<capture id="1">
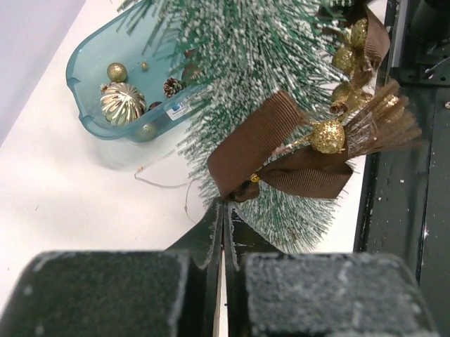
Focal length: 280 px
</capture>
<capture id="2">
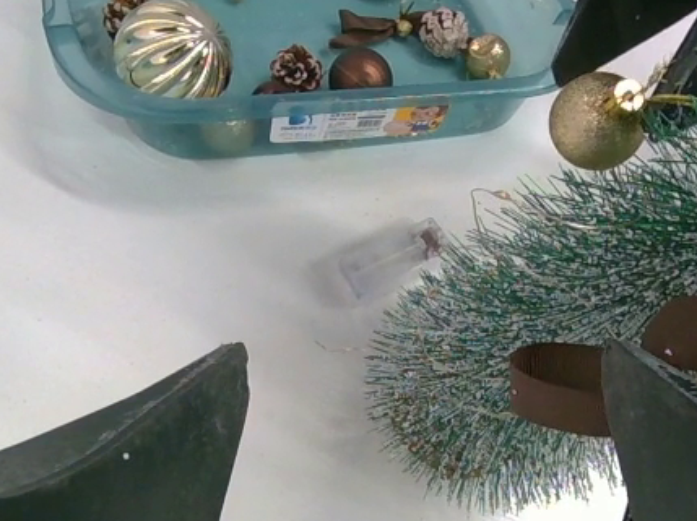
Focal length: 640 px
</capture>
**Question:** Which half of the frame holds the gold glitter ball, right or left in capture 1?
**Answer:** Right

